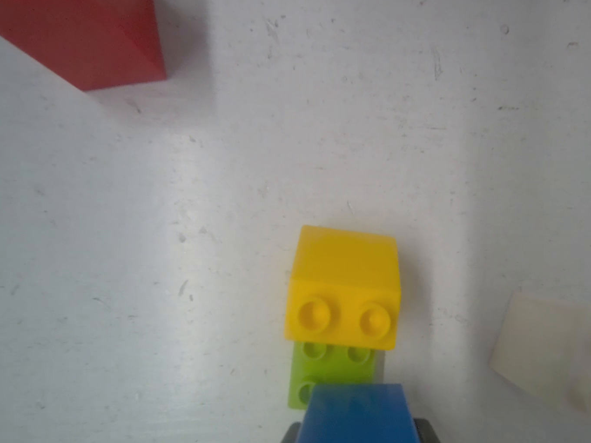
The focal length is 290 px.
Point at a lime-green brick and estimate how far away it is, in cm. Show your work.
Pixel: (332, 367)
Edges: (290, 374), (371, 382)
Apparent size = sqrt((371 - 290)^2 + (382 - 374)^2) = 81 px
True size: about 2.8 cm
Distance = focal length * true size / apparent size = 290 * 2.8 / 81 = 10.0 cm
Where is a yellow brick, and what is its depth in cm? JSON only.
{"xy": [343, 287], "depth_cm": 8.3}
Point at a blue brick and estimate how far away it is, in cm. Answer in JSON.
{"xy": [357, 427], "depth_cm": 7.8}
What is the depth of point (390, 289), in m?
0.084
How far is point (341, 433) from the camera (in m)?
0.076
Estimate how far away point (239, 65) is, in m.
0.109
